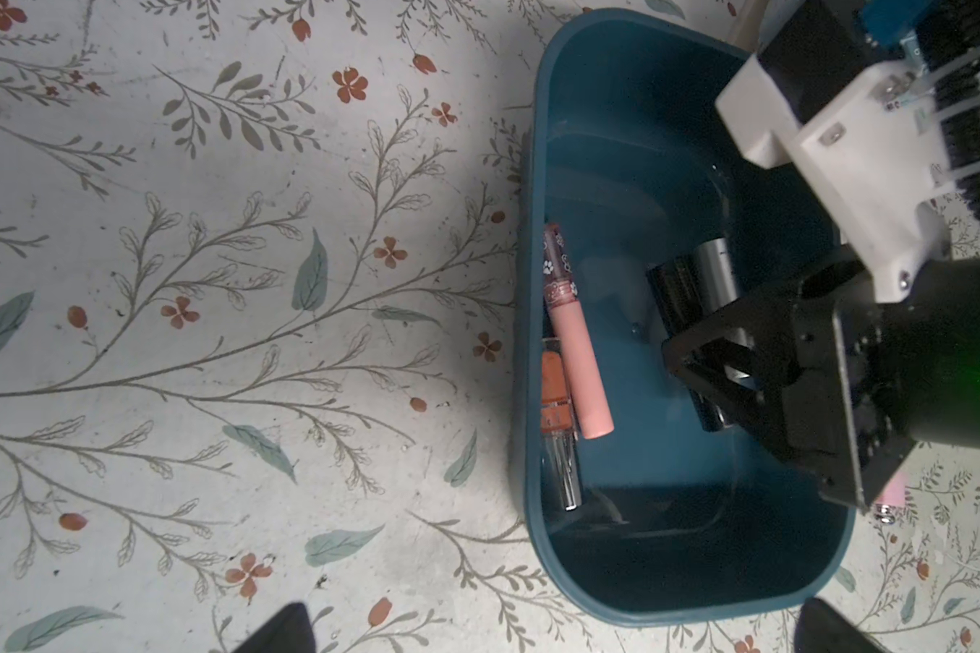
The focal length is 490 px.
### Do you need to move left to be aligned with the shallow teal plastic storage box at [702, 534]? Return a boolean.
false

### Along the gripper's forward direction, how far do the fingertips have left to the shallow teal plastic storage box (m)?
about 0.131 metres

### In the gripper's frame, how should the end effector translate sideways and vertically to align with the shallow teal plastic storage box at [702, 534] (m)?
0.083 metres right, then 0.115 metres down

